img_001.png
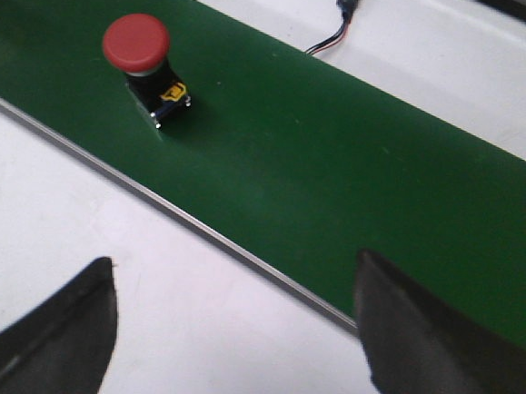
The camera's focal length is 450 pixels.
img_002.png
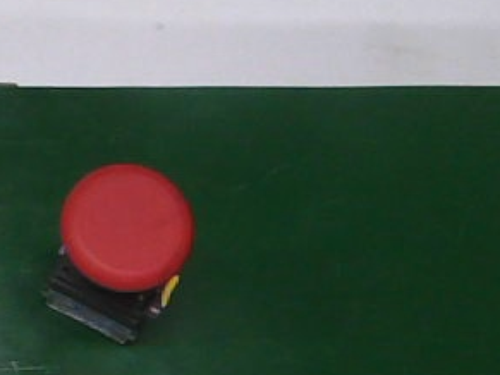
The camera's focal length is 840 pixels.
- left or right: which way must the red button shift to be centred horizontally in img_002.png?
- right
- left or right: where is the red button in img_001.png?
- left
